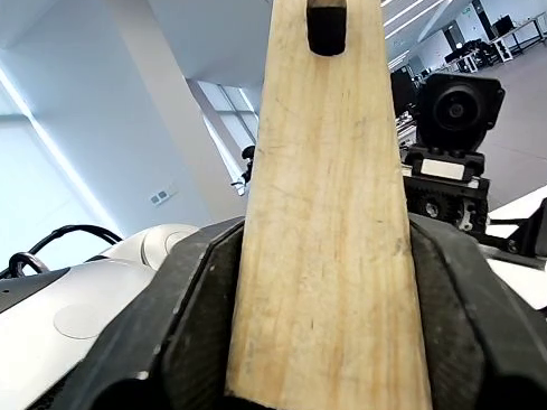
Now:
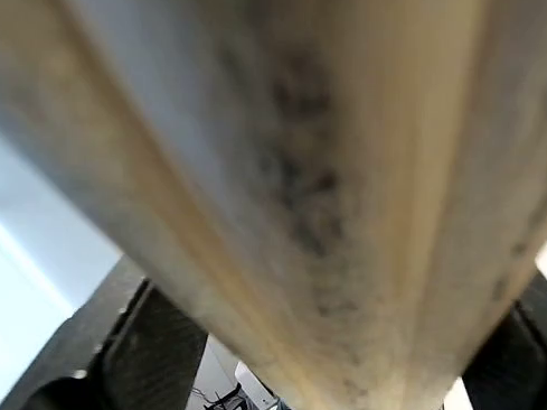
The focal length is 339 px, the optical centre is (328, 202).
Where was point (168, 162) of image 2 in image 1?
out of view
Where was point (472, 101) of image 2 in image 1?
out of view
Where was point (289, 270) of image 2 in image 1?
out of view
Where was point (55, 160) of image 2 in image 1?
out of view
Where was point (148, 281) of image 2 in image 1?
on the gripper
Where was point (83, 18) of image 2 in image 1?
out of view
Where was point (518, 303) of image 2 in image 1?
on the gripper
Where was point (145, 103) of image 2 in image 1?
out of view
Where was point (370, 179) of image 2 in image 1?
out of view
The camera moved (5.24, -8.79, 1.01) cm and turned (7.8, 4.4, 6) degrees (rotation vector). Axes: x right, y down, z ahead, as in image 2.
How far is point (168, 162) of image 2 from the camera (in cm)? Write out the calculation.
Match in image 1: out of view, so can't triangulate
Estimated depth ≈ 4.2 cm
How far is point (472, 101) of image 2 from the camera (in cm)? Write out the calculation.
Match in image 1: out of view, so can't triangulate
Estimated depth ≈ 3.7 cm
